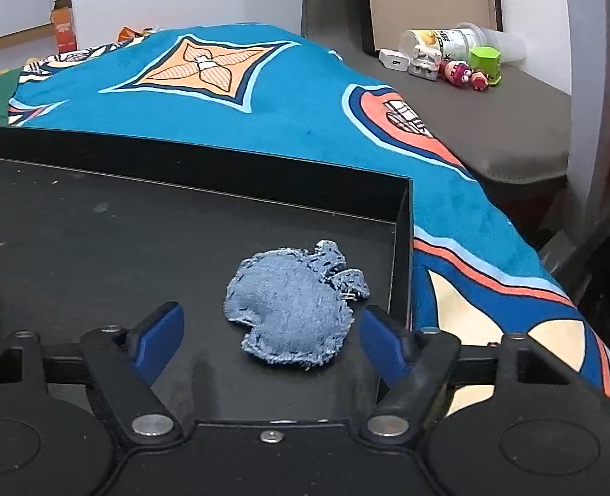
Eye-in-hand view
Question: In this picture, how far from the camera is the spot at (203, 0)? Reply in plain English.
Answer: Close to 119.7 cm.

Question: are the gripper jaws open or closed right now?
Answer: open

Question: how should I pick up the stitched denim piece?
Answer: Close the jaws gently around its middle and lift straight up, since it's soft and will squash.

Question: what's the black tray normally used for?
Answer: holding or carrying items

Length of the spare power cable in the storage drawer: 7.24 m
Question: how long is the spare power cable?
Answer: 7.24 m

